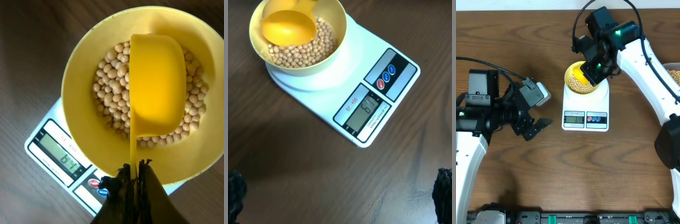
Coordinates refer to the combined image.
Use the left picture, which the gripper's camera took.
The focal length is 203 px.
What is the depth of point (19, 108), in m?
0.239
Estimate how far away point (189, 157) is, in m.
0.151
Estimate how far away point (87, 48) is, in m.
0.137
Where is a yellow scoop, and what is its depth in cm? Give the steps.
Position in the image: (155, 84)
Edge pixels: (129, 106), (185, 106)
Span in pixels = 185 − 129 = 56 px
Real span ≈ 2.9 cm
Depth = focal length × real span / span in pixels = 203 × 2.9 / 56 = 10.5 cm
